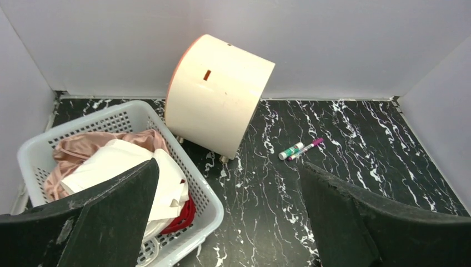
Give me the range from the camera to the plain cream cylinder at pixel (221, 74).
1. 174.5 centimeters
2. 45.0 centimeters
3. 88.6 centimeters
2.
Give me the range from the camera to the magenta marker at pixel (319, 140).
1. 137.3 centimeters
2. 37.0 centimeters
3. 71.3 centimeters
3.
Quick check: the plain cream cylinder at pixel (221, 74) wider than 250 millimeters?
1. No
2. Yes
1.
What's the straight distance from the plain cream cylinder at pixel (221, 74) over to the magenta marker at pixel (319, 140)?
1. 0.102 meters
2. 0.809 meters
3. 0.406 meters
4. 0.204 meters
3.
